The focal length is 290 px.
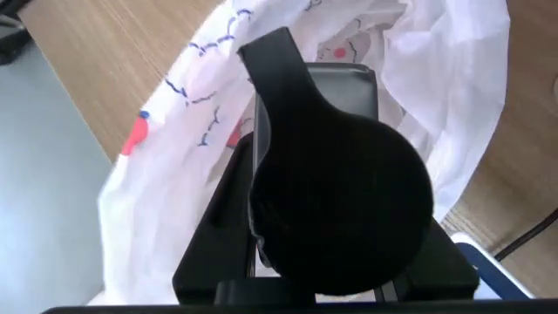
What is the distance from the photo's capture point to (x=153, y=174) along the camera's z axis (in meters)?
0.19

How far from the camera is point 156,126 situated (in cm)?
17.2

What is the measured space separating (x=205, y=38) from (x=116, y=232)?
0.426 ft

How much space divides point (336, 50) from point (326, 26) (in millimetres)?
23

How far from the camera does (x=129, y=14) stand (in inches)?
12.94

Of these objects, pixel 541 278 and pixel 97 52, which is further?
pixel 97 52

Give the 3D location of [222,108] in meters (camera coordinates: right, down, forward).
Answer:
(-0.047, -0.040, 0.248)

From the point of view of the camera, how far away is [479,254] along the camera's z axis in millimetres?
175

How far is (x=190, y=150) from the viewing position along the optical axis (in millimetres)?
242

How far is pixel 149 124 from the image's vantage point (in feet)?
0.56

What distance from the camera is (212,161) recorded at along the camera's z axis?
0.839ft

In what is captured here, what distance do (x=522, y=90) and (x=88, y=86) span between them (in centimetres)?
40.9

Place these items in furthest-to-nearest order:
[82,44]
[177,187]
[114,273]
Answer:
[82,44], [177,187], [114,273]

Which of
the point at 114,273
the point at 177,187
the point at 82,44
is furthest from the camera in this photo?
the point at 82,44

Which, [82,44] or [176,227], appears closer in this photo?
[176,227]

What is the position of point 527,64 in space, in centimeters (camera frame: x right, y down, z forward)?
(20.3, -7.3, 23.1)

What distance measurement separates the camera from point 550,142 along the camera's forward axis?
8.30 inches

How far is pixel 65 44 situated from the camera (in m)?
0.33

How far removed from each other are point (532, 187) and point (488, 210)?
0.116 feet

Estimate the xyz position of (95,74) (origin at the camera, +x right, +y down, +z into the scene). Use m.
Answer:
(-0.199, -0.087, 0.311)

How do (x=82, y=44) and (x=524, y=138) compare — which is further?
(x=82, y=44)

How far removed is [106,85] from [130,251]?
205 millimetres

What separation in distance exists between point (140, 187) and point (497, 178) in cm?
25.2
